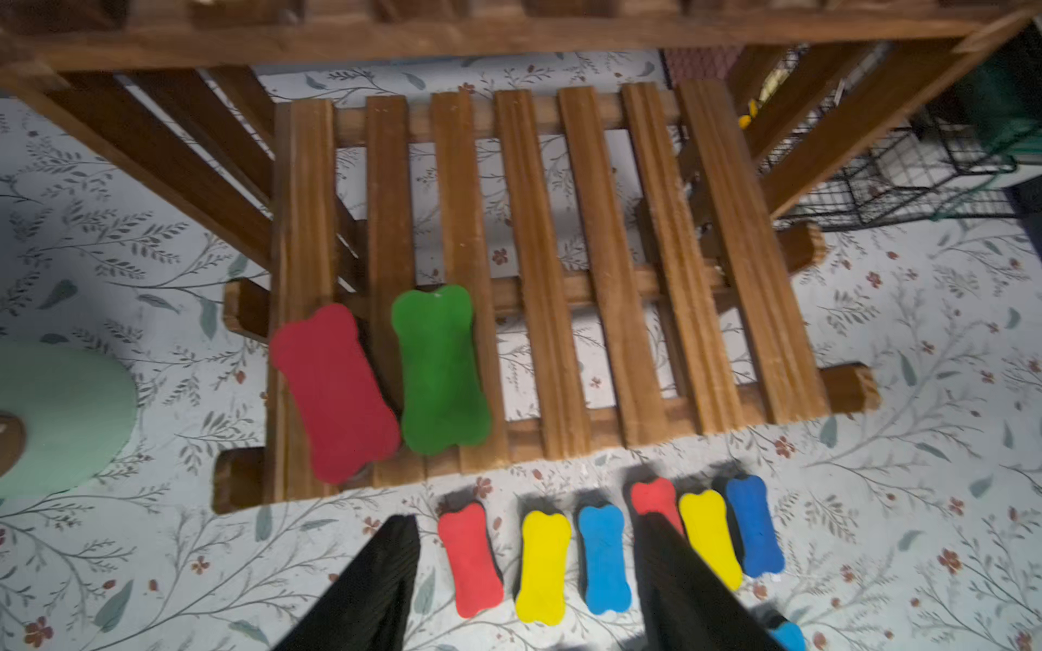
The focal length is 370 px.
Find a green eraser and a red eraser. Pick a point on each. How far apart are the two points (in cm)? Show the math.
Green eraser: at (446, 416), depth ≈ 15.9 cm
Red eraser: at (349, 419), depth ≈ 15.6 cm
Offset across the image ≈ 4.1 cm
Depth offset = 15.9 − 15.6 = 0.3 cm
Straight-line distance = √(offset across the image² + depth offset²) = √(4.1² + 0.3²) = 4.1 cm
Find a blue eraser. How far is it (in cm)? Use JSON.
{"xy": [602, 523], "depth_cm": 29.2}
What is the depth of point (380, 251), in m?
0.194
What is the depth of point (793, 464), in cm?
33.3
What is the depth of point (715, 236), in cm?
21.8
